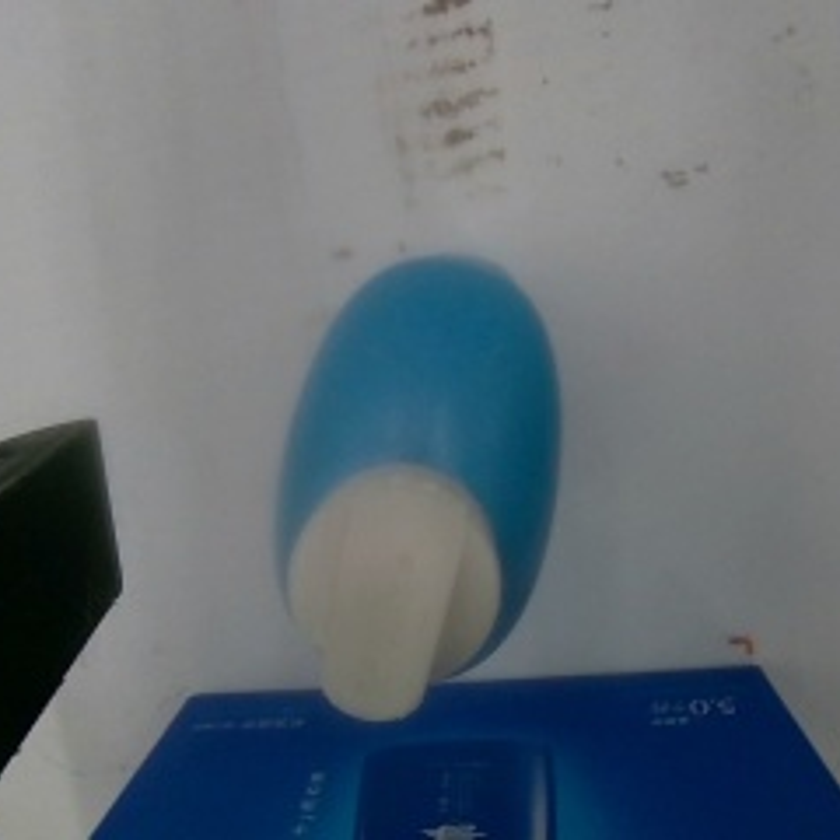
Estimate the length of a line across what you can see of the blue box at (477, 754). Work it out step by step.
Physical span ≈ 24.2 cm
Opposite edges: (152, 754), (813, 754)
Span in pixels = 813 - 152 = 661 px
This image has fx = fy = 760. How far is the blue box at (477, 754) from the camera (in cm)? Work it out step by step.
Depth = focal length * physical span / span in pixels = 760 * 24.2 / 661 = 27.8 cm
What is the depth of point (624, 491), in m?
0.300
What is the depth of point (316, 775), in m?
0.274
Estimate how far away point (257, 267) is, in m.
0.293
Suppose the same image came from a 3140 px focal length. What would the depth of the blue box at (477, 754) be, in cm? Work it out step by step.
Depth = focal length * physical span / span in pixels = 3140 * 24.2 / 661 = 115.0 cm
